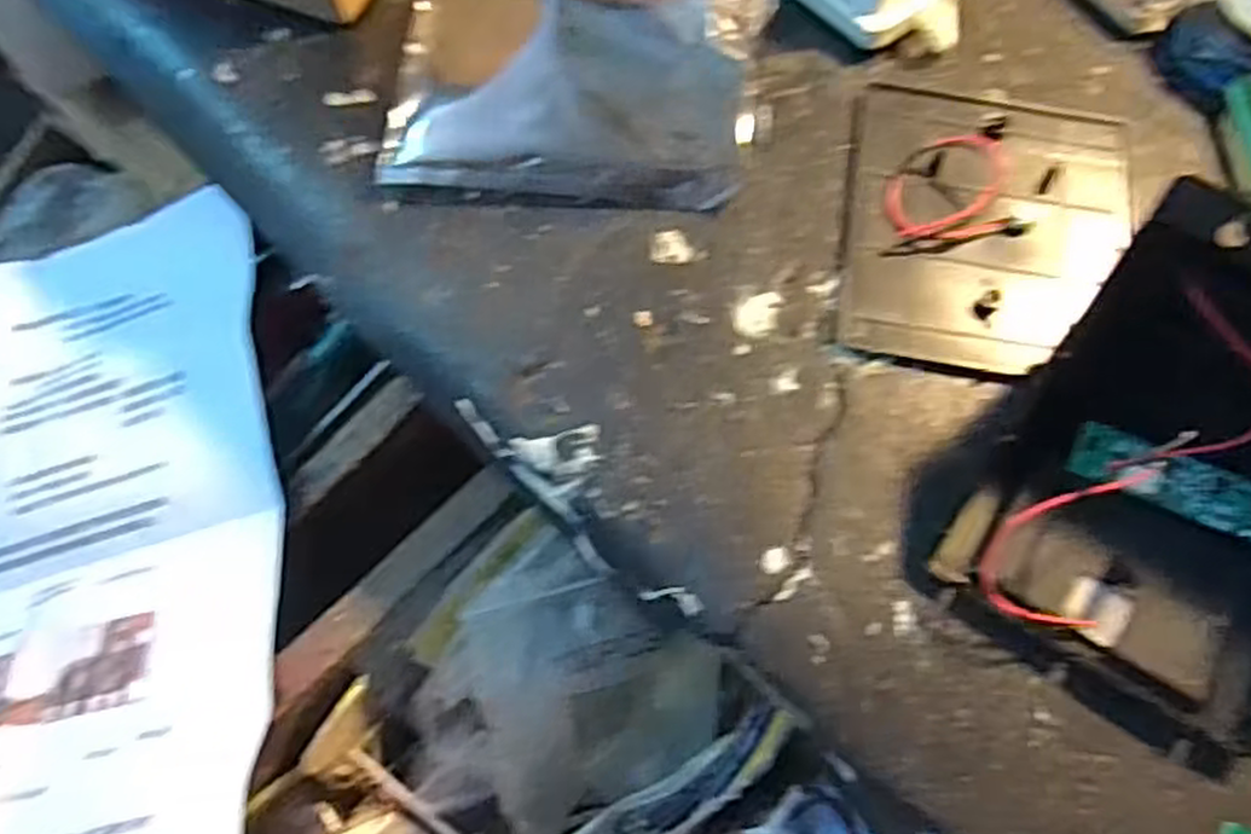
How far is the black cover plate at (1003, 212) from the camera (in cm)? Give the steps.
Endpoints: (842, 227), (1135, 227)
Real span: about 9.8 cm
Span in the image = 1135 - 842 = 293 px
Focal length: about 890 px
Depth = focal length * real span / span in the image = 890 * 9.8 / 293 = 29.8 cm
